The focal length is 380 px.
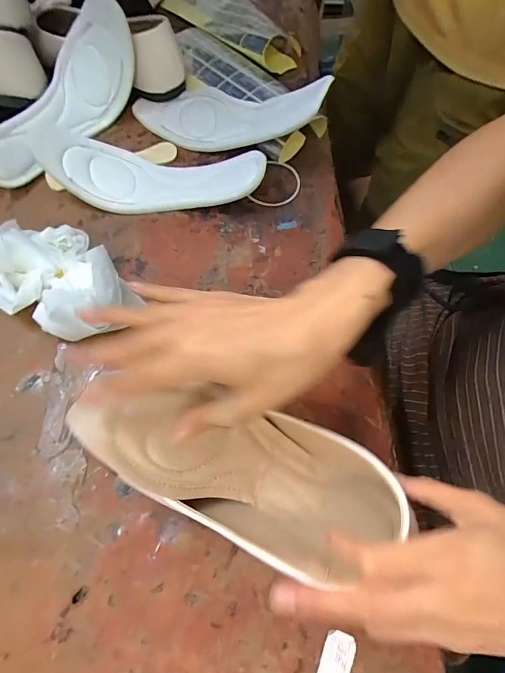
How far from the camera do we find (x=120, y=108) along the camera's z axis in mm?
455

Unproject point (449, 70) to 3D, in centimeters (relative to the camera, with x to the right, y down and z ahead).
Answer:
(22.0, -29.7, 43.0)

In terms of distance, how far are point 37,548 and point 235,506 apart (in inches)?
5.84

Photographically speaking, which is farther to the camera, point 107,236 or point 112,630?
point 107,236

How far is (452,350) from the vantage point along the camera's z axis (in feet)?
1.250

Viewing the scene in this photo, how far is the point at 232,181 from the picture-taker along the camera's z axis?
398 mm

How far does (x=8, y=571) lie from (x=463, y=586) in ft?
0.973

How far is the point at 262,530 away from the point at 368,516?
0.251 feet

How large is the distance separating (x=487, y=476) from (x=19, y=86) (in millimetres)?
600

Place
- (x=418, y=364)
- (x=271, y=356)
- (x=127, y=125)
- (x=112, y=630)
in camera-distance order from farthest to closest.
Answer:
(x=127, y=125)
(x=418, y=364)
(x=112, y=630)
(x=271, y=356)

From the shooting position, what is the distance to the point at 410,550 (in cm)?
21.4

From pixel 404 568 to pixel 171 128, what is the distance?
47.3 cm

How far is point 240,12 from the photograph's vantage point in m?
0.519

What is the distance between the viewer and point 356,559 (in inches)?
8.45

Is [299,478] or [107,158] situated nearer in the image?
[299,478]

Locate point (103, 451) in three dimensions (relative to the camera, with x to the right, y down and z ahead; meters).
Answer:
(-0.096, 0.074, 0.248)

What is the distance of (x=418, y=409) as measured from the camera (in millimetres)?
371

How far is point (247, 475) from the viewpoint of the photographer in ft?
0.932

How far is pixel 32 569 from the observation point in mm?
275

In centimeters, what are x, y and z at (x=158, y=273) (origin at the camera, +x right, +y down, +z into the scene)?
(-9.2, -6.2, 37.7)

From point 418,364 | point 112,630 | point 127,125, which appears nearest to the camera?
point 112,630

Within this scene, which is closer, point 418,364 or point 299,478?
point 299,478

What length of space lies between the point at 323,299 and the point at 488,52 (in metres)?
0.369
